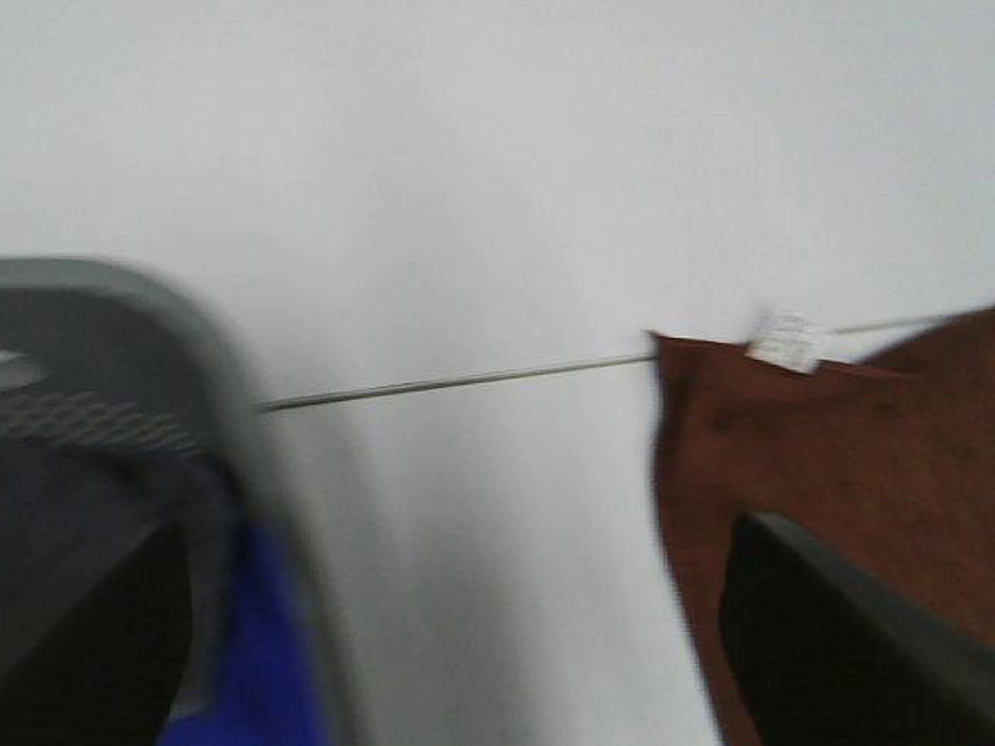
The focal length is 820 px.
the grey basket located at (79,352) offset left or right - left by 4 in
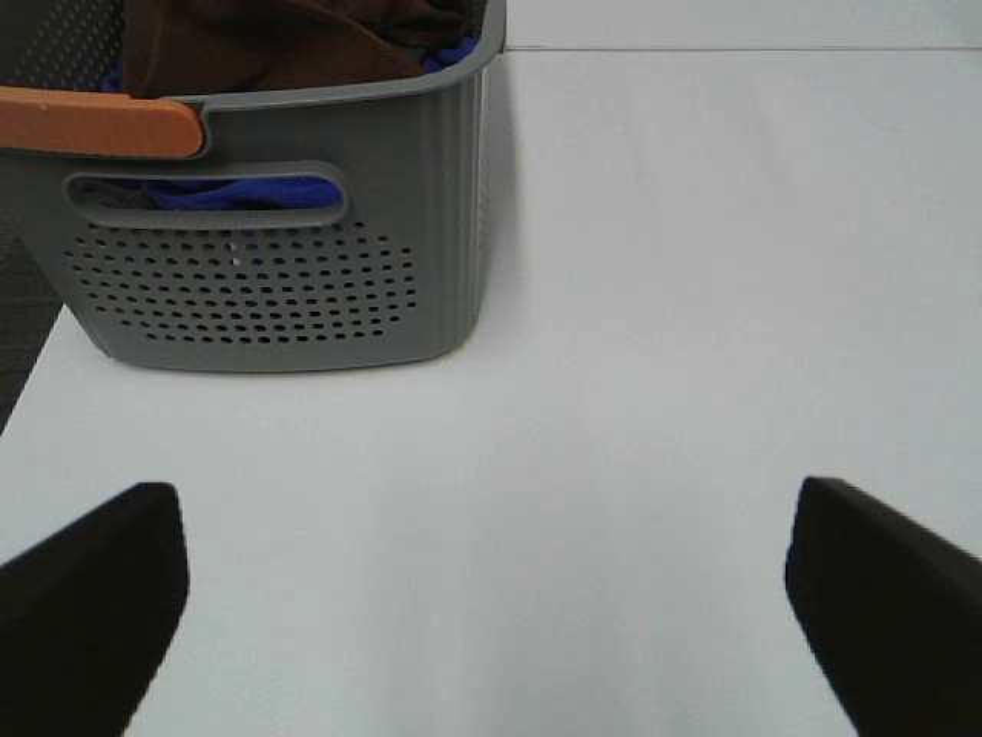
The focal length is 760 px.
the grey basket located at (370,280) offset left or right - left by 2 in
